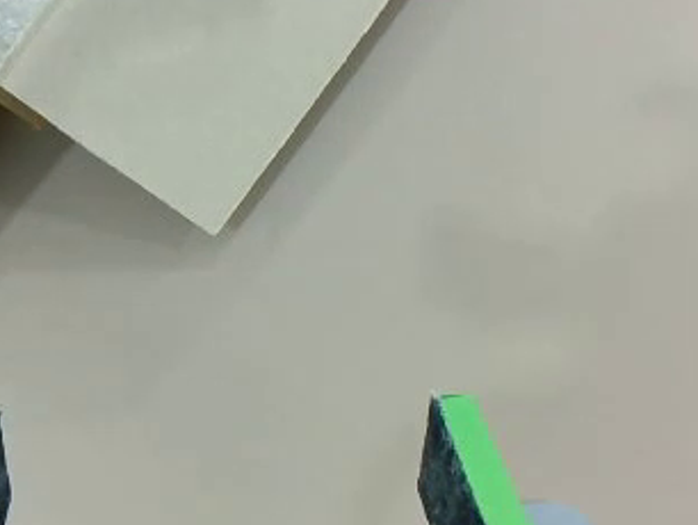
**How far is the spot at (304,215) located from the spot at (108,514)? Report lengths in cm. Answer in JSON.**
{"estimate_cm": 18.4}

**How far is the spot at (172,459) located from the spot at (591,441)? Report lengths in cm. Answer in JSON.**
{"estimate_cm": 21.7}

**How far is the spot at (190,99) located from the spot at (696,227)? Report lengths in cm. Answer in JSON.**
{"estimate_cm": 27.5}

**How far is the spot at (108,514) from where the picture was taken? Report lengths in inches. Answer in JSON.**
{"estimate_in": 15.7}

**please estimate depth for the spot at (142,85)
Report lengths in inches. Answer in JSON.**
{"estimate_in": 13.0}

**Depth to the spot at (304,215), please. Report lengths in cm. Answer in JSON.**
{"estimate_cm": 40.8}

